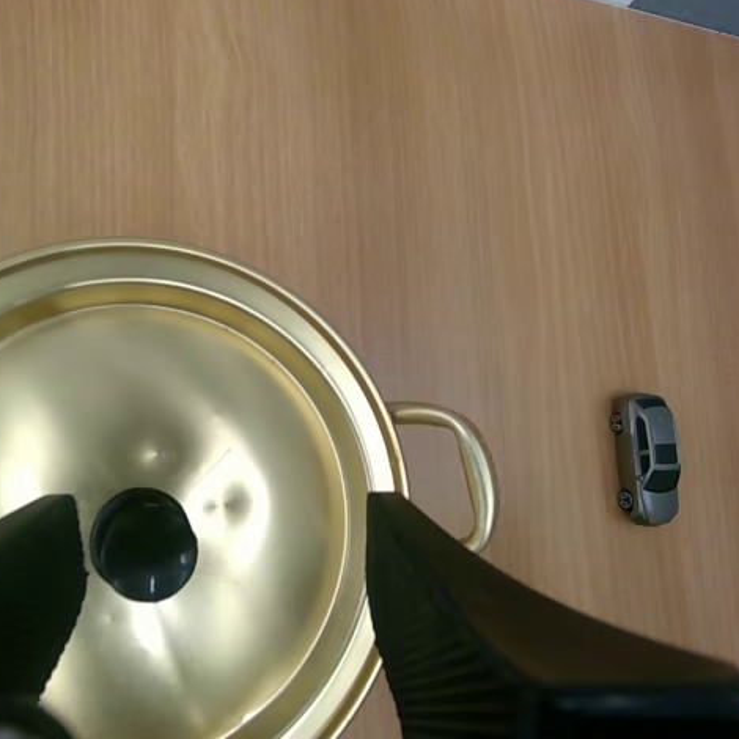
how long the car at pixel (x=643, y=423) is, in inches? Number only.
2.6
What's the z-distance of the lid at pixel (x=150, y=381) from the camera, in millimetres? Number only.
178
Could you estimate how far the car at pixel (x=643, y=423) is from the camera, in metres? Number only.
0.304
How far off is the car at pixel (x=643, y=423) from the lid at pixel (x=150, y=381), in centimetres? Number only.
25.3
